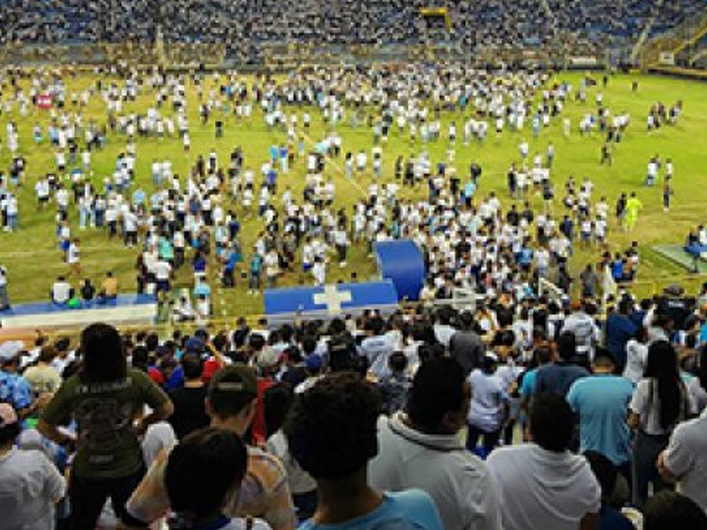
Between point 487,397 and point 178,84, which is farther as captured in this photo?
point 178,84

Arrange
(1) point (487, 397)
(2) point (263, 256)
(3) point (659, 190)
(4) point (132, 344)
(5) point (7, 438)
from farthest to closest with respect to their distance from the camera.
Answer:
1. (3) point (659, 190)
2. (2) point (263, 256)
3. (4) point (132, 344)
4. (1) point (487, 397)
5. (5) point (7, 438)

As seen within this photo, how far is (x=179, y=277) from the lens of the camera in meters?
20.3

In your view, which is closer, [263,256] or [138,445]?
[138,445]

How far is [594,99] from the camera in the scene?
47430mm

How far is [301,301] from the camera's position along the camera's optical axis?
52.4ft

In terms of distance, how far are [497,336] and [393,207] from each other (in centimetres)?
1229

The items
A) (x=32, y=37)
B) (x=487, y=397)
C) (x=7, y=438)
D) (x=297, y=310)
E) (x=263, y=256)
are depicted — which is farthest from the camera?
(x=32, y=37)

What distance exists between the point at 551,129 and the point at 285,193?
16.5 m

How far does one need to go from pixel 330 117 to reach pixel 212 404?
33018 mm

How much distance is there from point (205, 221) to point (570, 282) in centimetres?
925

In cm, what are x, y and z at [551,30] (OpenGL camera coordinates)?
(1566, 1873, -6922)

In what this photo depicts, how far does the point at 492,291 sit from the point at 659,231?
825 centimetres

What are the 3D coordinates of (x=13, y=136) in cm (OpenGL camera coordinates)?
(-1311, 493, -3214)

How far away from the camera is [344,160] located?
31.5 m

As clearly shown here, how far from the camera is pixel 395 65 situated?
5792 cm

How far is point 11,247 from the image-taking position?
2144cm

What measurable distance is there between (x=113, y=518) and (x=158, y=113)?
31005 mm

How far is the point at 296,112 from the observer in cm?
3959

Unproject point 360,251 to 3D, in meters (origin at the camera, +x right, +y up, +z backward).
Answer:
(0.14, 0.38, -22.46)

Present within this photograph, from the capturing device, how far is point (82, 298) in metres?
18.0

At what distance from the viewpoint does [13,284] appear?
19308 mm
